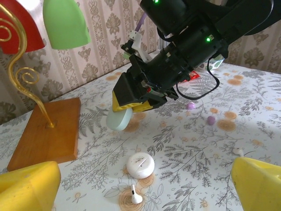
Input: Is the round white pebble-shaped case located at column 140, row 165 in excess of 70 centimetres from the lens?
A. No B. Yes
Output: A
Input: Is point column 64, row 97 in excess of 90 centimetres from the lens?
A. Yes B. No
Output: B
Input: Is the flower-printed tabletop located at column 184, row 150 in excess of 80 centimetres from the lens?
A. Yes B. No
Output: B
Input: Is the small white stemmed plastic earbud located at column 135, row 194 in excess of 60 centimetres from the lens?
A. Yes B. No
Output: B
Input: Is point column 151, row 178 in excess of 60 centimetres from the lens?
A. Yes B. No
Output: B
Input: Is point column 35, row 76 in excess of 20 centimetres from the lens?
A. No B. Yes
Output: B
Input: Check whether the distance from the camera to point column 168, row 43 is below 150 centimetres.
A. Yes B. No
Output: A
